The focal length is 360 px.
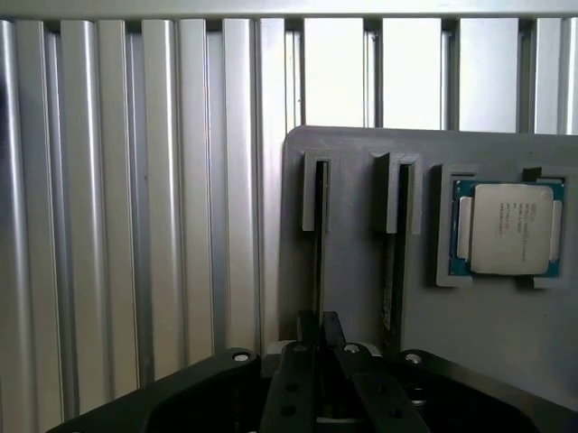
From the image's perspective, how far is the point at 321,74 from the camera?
0.584 ft

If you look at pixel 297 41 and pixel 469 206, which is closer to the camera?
pixel 469 206

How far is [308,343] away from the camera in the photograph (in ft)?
0.385

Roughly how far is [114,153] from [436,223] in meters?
0.164

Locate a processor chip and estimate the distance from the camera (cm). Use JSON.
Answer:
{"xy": [506, 229], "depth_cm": 16.0}

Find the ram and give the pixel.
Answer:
[319,256]

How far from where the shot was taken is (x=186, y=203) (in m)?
0.182

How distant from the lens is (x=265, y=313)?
0.183 meters

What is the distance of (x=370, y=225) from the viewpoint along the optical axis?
17.3 cm

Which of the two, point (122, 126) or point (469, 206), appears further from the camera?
point (122, 126)

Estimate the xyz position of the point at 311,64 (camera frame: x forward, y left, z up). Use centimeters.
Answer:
(17.8, -1.1, 7.9)

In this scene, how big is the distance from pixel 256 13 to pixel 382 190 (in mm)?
108

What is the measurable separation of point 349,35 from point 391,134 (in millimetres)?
55

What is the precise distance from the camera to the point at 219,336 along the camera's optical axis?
0.185 meters

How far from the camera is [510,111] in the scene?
179mm

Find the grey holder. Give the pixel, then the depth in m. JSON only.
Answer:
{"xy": [351, 189], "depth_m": 0.172}

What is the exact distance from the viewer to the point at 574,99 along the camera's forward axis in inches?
7.09

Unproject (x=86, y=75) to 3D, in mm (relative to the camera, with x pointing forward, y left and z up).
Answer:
(178, 102, 74)

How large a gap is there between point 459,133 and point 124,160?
16.8cm
